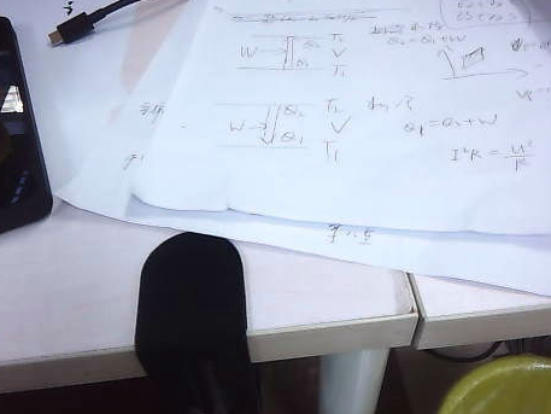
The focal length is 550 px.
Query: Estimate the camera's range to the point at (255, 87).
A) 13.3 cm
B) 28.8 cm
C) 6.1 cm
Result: B
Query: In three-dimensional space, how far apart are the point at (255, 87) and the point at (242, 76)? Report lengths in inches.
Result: 0.5 in
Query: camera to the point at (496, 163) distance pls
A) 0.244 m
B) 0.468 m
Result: A
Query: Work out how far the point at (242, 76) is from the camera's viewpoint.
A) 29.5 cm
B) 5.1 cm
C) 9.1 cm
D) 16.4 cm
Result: A
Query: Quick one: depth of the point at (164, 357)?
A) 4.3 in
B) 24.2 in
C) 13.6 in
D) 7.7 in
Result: D
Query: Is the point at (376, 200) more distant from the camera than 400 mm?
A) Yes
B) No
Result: B
